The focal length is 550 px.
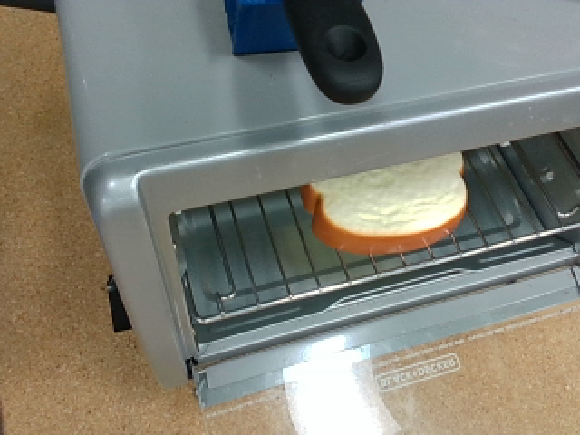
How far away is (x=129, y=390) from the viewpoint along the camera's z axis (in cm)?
40.6

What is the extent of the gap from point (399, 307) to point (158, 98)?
220 mm

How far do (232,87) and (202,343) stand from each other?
0.17m

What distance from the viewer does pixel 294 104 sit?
23.5 cm

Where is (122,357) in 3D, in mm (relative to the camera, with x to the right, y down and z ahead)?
(-133, 106, 418)

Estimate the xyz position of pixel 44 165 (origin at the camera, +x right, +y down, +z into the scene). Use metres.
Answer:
(-0.226, -0.045, 0.495)

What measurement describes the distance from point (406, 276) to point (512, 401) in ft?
0.48

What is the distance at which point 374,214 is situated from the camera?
318 mm

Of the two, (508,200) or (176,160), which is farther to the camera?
(508,200)

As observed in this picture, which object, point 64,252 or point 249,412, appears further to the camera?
point 64,252

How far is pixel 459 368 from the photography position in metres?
0.44

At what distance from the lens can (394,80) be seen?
247 millimetres

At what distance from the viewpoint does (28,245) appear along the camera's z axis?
45.6 cm

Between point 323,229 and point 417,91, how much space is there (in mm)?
105

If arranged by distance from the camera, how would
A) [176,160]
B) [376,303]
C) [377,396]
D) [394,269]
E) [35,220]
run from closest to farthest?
1. [176,160]
2. [394,269]
3. [376,303]
4. [377,396]
5. [35,220]

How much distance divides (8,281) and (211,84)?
0.30 m

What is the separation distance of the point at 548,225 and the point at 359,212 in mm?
183

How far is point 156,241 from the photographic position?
236mm

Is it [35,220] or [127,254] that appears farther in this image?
[35,220]

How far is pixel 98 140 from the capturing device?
0.22m

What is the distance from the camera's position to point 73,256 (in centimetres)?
45.5

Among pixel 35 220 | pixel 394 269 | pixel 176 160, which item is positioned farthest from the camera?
pixel 35 220

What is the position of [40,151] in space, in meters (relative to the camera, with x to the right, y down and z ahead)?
(-0.233, -0.059, 0.503)
